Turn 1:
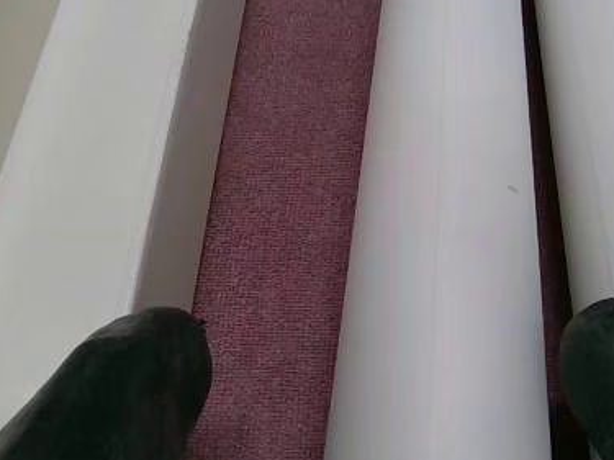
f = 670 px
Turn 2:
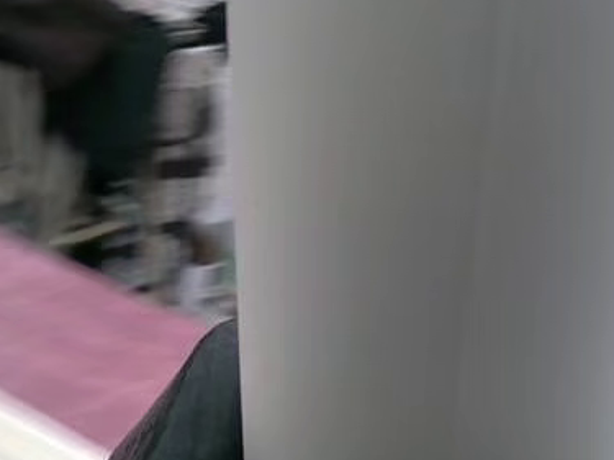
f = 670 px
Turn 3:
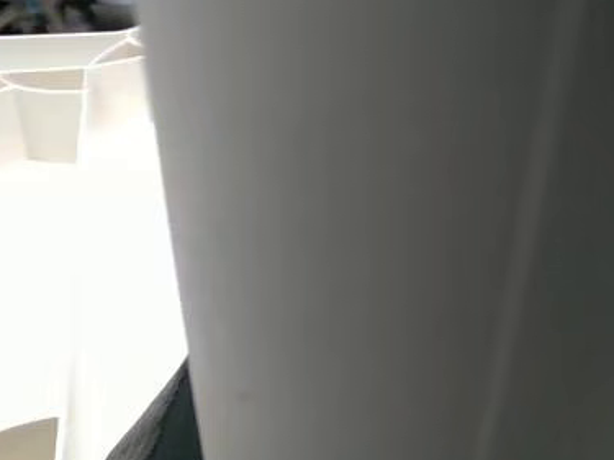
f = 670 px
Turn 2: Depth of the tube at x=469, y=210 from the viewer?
Around 6.3 cm
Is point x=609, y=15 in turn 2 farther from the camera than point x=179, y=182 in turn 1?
No
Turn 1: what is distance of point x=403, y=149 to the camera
Around 13.4 cm
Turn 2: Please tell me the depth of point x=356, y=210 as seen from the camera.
Around 6.6 cm
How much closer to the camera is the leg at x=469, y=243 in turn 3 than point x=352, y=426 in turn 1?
6.1 cm
